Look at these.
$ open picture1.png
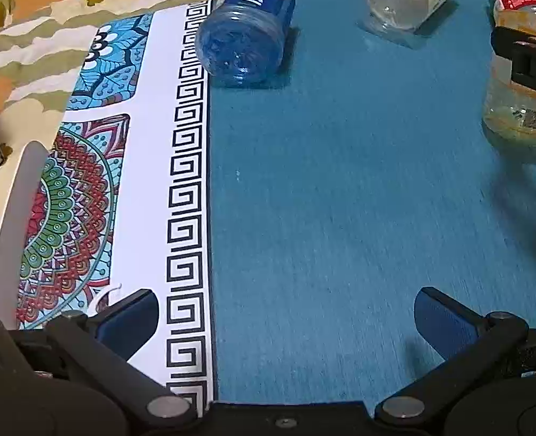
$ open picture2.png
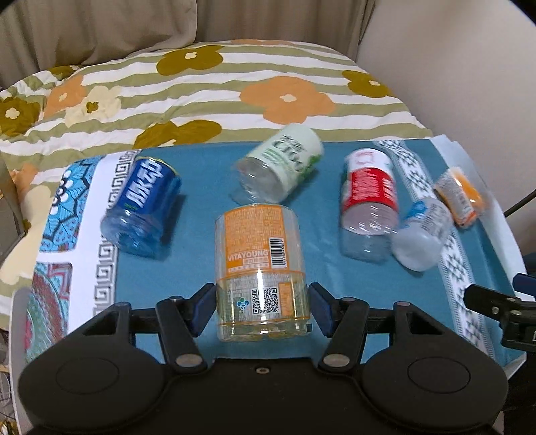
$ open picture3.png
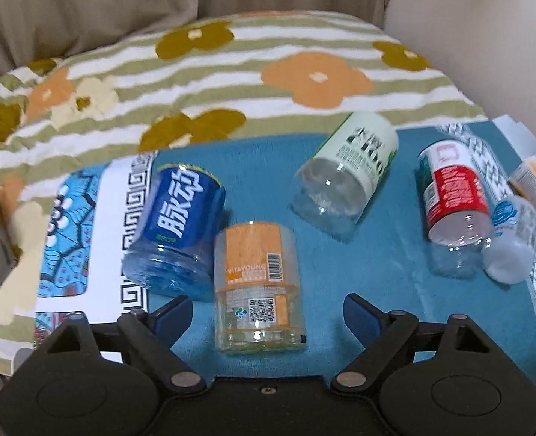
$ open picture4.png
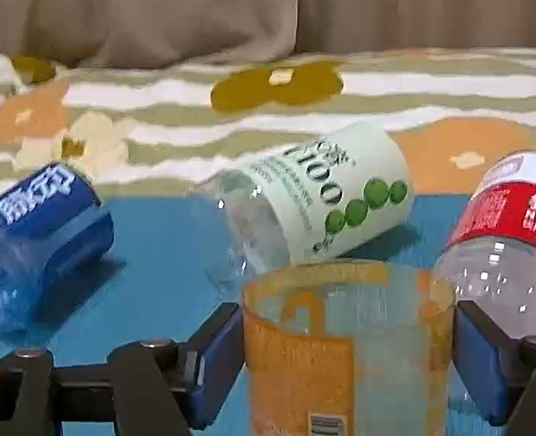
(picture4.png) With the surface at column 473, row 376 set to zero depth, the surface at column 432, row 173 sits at 65.4 centimeters.
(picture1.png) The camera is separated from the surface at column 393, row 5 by 28.7 centimeters.
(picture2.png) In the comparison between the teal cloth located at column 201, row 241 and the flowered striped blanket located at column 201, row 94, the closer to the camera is the teal cloth.
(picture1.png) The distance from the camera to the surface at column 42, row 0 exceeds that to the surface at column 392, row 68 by 56.0 centimeters.
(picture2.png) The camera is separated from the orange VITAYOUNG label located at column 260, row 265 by 13.2 centimeters.
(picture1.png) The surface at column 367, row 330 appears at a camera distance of 19.6 centimeters.
